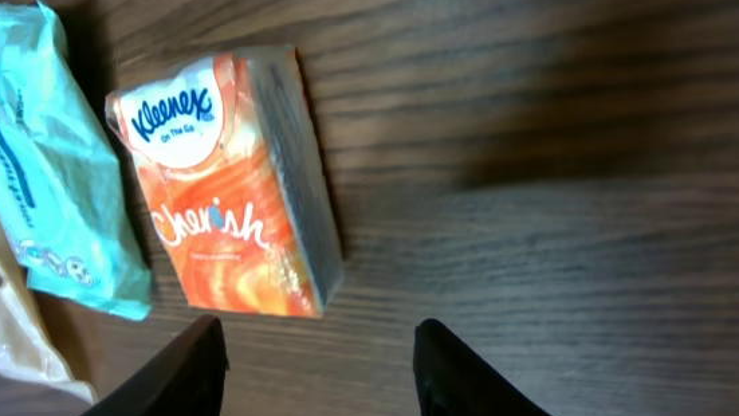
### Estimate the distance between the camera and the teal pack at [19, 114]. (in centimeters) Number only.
14.1

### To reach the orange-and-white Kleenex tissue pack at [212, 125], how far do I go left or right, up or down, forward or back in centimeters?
left by 2.8, up by 3.8, forward by 3.2

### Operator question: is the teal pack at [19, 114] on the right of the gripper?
No.

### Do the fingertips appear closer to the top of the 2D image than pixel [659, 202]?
No.

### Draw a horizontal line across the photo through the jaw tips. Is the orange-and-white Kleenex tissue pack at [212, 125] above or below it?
Above.

